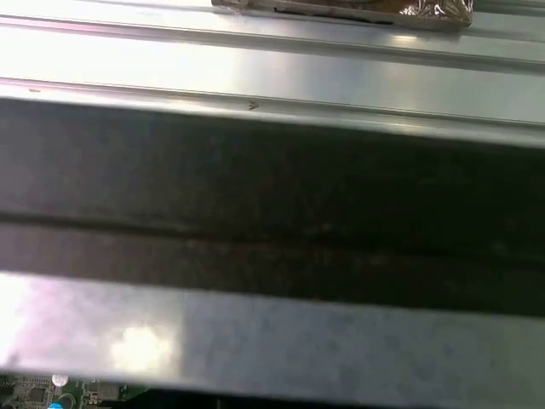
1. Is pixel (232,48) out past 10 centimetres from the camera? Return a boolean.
True
